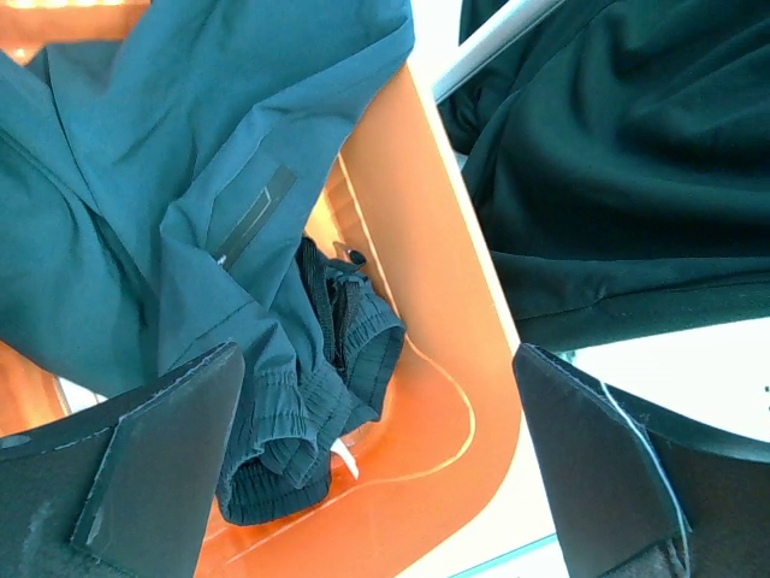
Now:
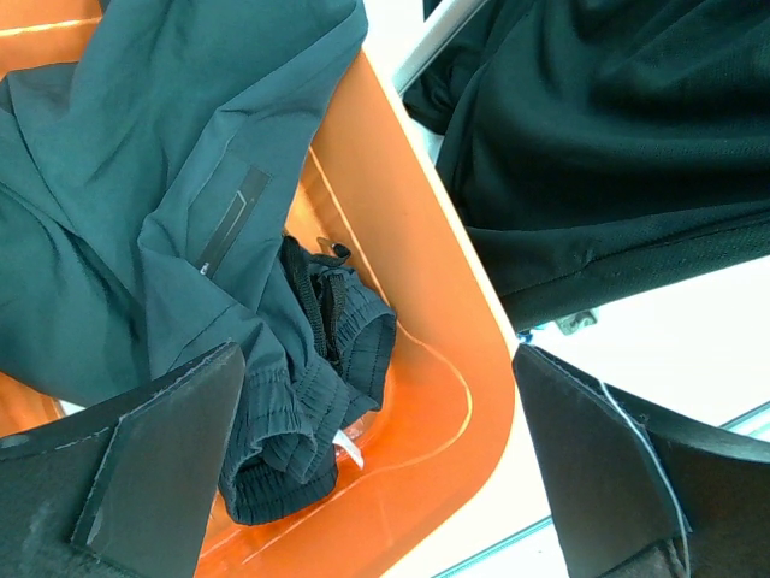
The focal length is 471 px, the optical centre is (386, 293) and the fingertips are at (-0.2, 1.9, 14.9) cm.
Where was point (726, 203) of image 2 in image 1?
[749, 256]
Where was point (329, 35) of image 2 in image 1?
[376, 45]
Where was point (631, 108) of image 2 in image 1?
[660, 151]
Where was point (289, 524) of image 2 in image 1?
[277, 527]
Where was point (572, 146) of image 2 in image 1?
[595, 180]
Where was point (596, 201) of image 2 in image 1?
[612, 238]
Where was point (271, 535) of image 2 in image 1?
[258, 536]
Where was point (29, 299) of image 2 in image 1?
[43, 273]
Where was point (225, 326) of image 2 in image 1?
[240, 323]
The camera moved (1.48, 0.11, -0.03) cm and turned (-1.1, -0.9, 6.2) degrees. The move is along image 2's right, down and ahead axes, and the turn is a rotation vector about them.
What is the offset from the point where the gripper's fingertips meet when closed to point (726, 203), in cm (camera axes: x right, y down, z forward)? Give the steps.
In image 1: (749, 256)
Lens distortion: small
Corrected for the turn = (749, 256) rotated by (1.1, 0.9, -6.2) degrees = (755, 206)
Disparity in x = 755 - 726 = 29 px
Pixels from centre = 755 - 386 = 369 px
Depth = (focal length * move right - pixels from centre * move ahead) / disparity = (471 * 1.48 - 369 * (-0.03)) / 29 = (697.08 - (-11.07)) / 29 = 708.15 / 29 = 24.4 cm
Right of the camera ~ 17.9 cm
Down from the camera ~ -4.7 cm
Offset = (right, down, depth) - fingertips = (17.9, -4.7, 24.4) - (-0.2, 1.9, 14.9) = (18.1, -6.6, 9.5) cm
Is that point where the fingertips would close? no
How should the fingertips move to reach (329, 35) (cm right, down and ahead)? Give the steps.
In image 1: (376, 45)
Lens distortion: small
Corrected for the turn = (376, 45) rotated by (1.1, 0.9, -6.2) degrees = (356, 36)
Disparity in x = 356 - 329 = 27 px
Pixels from centre = 356 - 386 = -30 px
Depth = (focal length * move right - pixels from centre * move ahead) / disparity = (471 * 1.48 - (-30) * (-0.03)) / 27 = (697.08 - 0.9) / 27 = 696.18 / 27 = 25.8 cm
Right of the camera ~ -3.2 cm
Down from the camera ~ -14.3 cm
Offset = (right, down, depth) - fingertips = (-3.2, -14.3, 25.8) - (-0.2, 1.9, 14.9) = (-3.0, -16.2, 10.9) cm
Is that point where the fingertips would close? no
